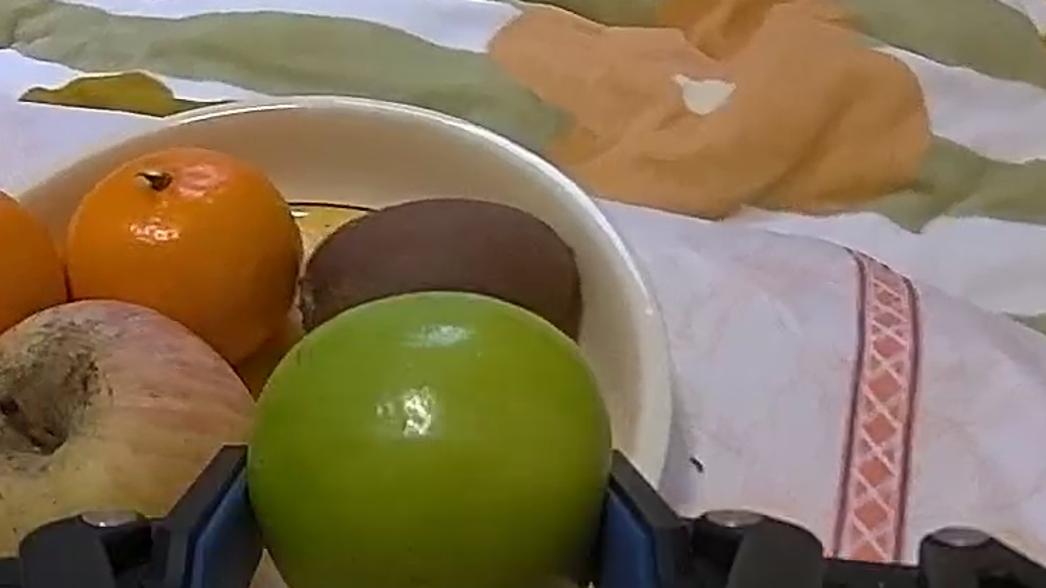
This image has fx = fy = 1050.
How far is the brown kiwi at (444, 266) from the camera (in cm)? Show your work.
Physical size ≈ 6.5 cm
Opposite edges: (306, 262), (579, 270)
Apparent size = √((579 - 306)² + (270 - 262)²) = 273 px
Distance from the camera = focal length · physical size / apparent size = 1050 · 6.5 / 273 = 25.0 cm
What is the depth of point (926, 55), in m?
0.596
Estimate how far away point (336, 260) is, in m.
0.249
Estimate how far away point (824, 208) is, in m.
0.555
